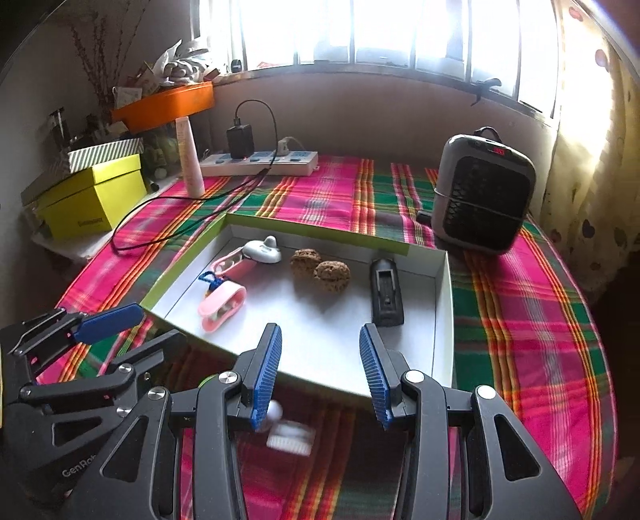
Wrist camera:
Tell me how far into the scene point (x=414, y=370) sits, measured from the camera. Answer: About 8.0 cm
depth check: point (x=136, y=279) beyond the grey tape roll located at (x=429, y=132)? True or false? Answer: This photo doesn't show any grey tape roll.
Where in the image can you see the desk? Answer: (x=520, y=320)
